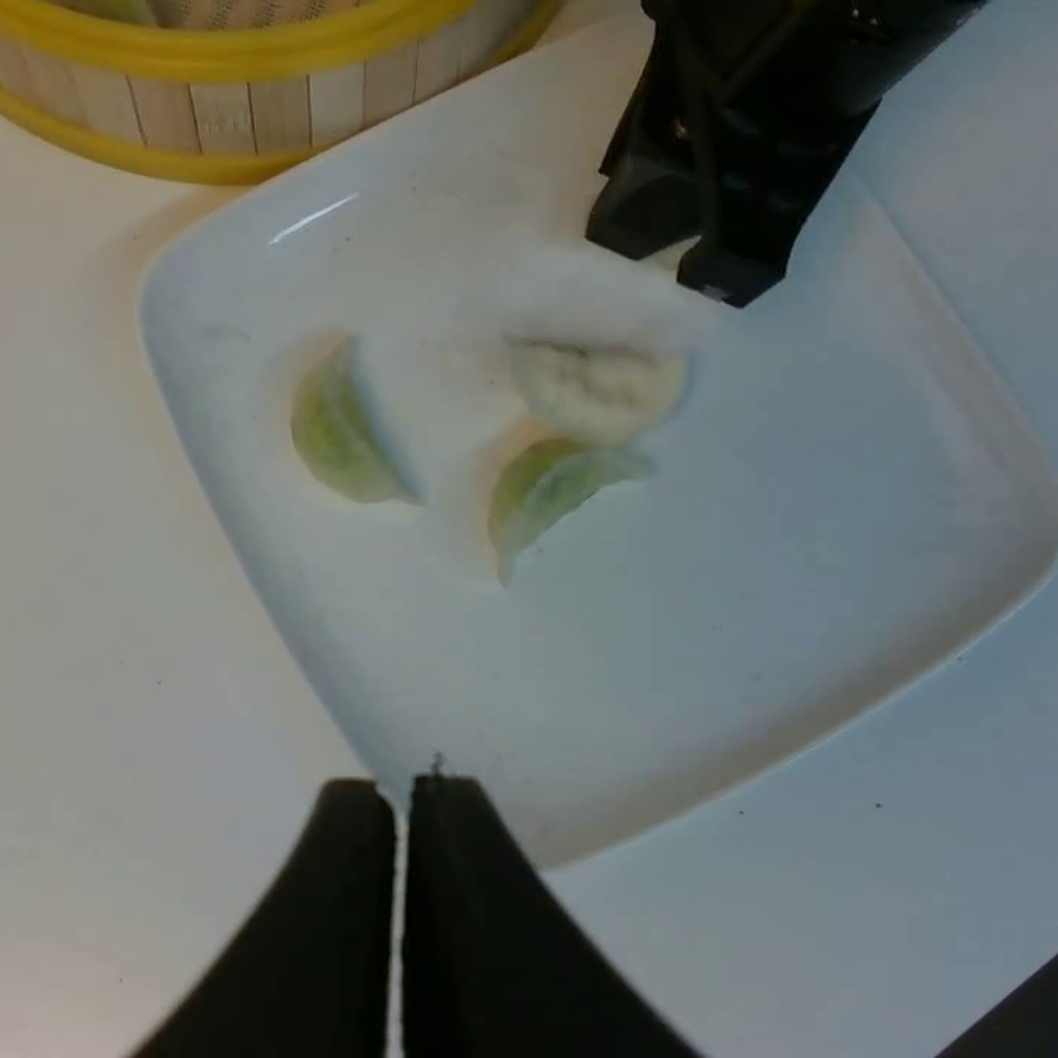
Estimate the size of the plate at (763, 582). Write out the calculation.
Physical span: about 23.8 cm
Edges: (415, 110), (785, 758)
Span in the image = sqrt((785 - 415)^2 + (758 - 110)^2) = 746 px
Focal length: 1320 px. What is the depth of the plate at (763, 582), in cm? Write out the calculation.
Distance = focal length * physical span / span in the image = 1320 * 23.8 / 746 = 42.1 cm
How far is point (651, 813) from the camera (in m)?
0.397
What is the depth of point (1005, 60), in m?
0.477
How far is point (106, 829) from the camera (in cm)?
39.4
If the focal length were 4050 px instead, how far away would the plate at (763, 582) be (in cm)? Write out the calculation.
Distance = focal length * physical span / span in the image = 4050 * 23.8 / 746 = 129.2 cm
